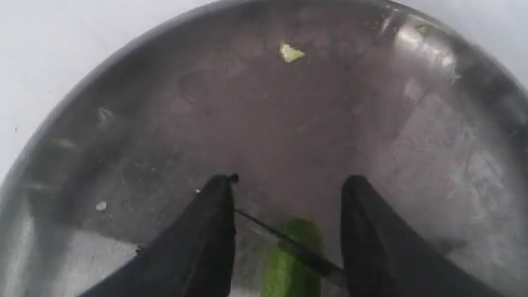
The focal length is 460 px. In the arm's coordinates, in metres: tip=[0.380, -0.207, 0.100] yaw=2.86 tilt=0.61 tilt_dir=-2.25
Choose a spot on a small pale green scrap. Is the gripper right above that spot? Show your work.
Small pale green scrap: pixel (290, 54)
Where the gripper would land: (238, 196)
Gap right in the picture ≈ 0.021 m
Gap up in the picture ≈ 0.063 m
Picture right, in the arm's axes = (cos(yaw), sin(yaw)) = (cos(2.86), sin(2.86)) = (-0.961, 0.278)
Picture up, in the arm's axes = (-sin(yaw), cos(yaw)) = (-0.278, -0.961)
Move = gap right * picture right + gap up * picture up = 0.021 * (-0.961, 0.278) + 0.063 * (-0.278, -0.961) = (-0.038, -0.055) m
New position = tip + move = (0.380, -0.207) + (-0.038, -0.055) = (0.342, -0.262) m
Length of the move = sqrt((-0.038)^2 + (-0.055)^2) = 0.067 m
Lined up (within 0.02 m)? 0.067 >= 0.02, so no
